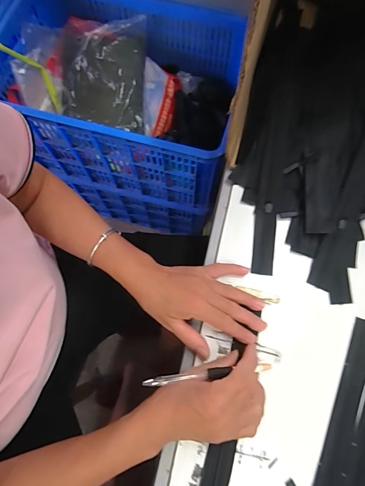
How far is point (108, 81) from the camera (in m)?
0.76
